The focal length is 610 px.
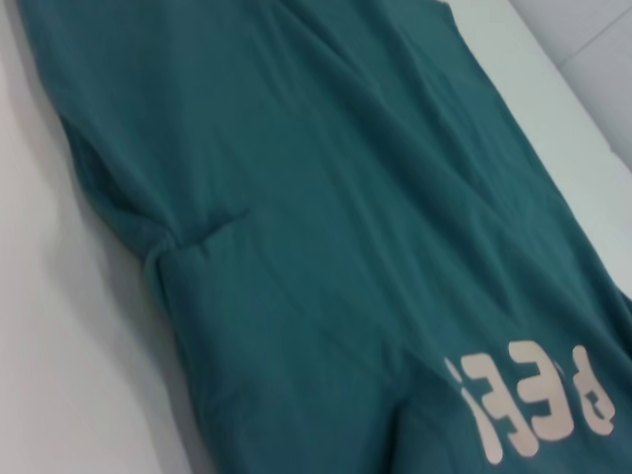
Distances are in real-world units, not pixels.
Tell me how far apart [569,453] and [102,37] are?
0.992 ft

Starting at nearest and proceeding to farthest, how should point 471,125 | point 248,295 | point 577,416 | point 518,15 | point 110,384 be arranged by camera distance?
point 110,384
point 248,295
point 577,416
point 471,125
point 518,15

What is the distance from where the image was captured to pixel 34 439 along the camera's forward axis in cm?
15.8

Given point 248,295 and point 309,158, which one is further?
point 309,158

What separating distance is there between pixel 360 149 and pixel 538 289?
147 mm

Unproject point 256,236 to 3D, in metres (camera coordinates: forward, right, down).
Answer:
(0.255, -0.025, 0.000)

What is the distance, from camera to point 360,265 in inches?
11.59

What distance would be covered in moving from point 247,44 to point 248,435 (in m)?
0.238

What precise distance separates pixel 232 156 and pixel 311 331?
90 mm

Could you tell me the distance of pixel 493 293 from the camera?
36.4 centimetres

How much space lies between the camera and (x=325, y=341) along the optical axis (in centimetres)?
24.5

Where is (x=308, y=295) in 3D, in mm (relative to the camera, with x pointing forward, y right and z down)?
(255, -3, 25)

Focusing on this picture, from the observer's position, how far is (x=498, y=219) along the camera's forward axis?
396 millimetres

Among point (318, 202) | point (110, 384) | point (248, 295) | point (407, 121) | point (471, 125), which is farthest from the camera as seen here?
point (471, 125)

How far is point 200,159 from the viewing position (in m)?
0.257

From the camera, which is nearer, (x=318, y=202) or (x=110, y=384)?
(x=110, y=384)

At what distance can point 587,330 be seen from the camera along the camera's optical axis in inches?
15.90

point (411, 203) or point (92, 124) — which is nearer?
point (92, 124)

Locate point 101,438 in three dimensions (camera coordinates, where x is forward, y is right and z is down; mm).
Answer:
(169, -59, 55)

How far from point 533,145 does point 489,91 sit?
72 millimetres

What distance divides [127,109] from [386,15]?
335 mm

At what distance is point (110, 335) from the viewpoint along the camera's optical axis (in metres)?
0.189

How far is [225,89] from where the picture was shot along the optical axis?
1.015 ft
